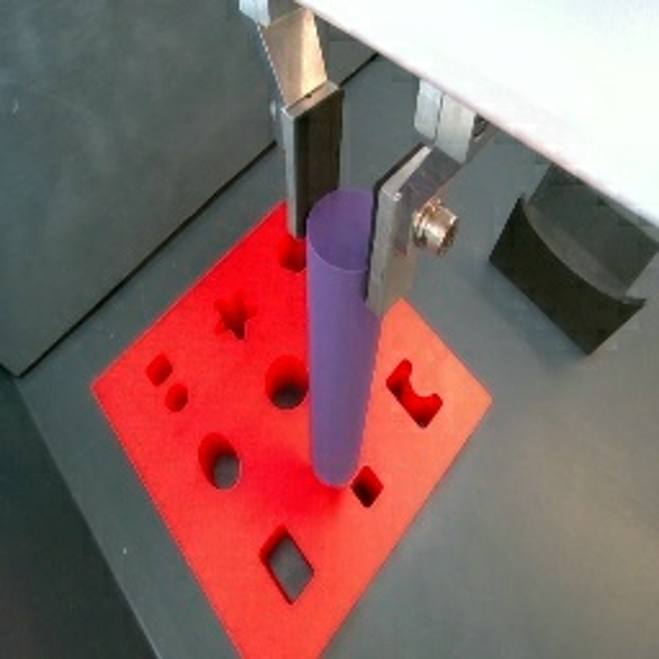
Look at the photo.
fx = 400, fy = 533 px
Seen from the camera, the spot at pixel (492, 189) lies at a depth of 46 cm.
As far as I can tell, the red block near (222, 413) is 31 cm from the camera.
The spot at pixel (619, 222) is farther from the camera than the spot at pixel (451, 449) by 10 cm.
Going straight from the spot at pixel (276, 395) to the red block near (222, 413) covers 6 cm.
In this photo, of the spot at pixel (323, 292) and the spot at pixel (276, 395), the more distant one is the spot at pixel (276, 395).
Along the camera's viewing axis, the spot at pixel (34, 490) is 30 cm out.
The distance from the camera to the spot at pixel (629, 315) is 34 cm.
